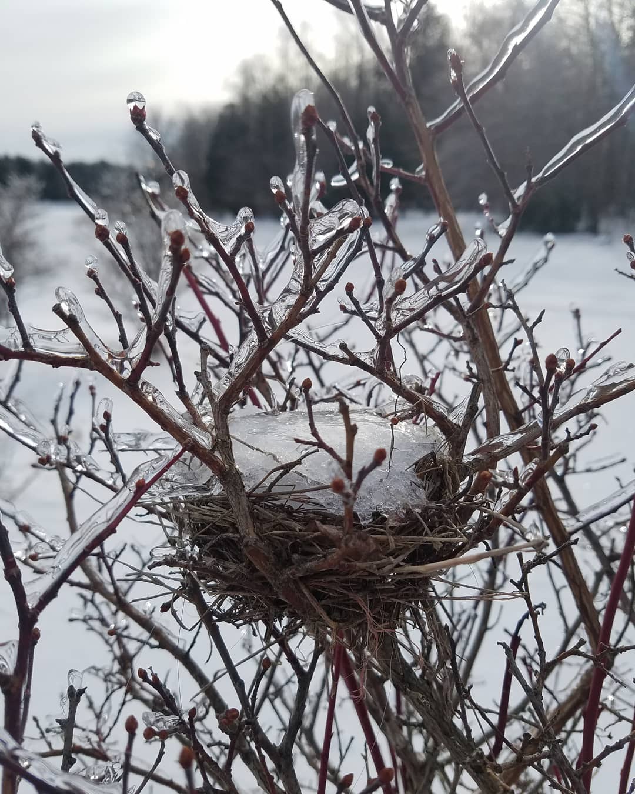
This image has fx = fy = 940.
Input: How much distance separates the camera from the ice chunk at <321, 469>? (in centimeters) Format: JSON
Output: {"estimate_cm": 30.9}
